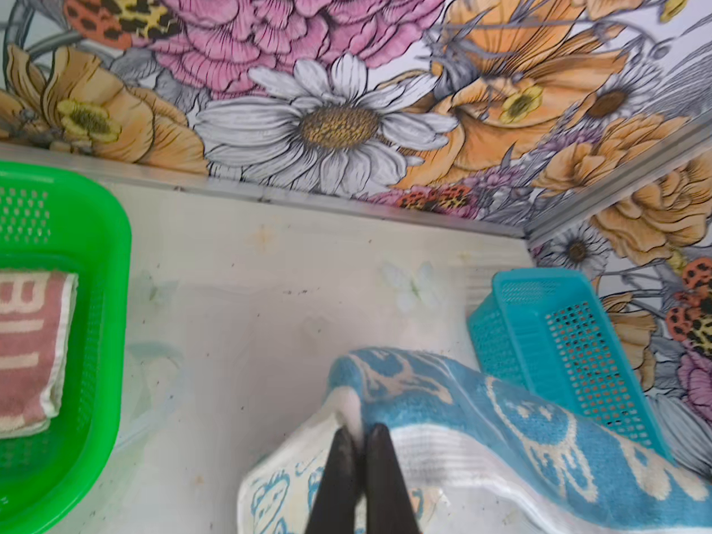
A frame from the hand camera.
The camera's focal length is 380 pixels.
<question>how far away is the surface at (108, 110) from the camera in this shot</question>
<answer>16.4 inches</answer>
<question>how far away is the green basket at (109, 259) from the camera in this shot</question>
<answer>13.2 inches</answer>
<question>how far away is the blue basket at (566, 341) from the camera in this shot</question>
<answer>27.7 inches</answer>
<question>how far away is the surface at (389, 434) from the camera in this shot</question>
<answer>3.6 inches</answer>
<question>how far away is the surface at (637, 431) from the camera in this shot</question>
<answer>24.2 inches</answer>
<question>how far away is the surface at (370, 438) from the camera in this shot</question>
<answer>3.6 inches</answer>
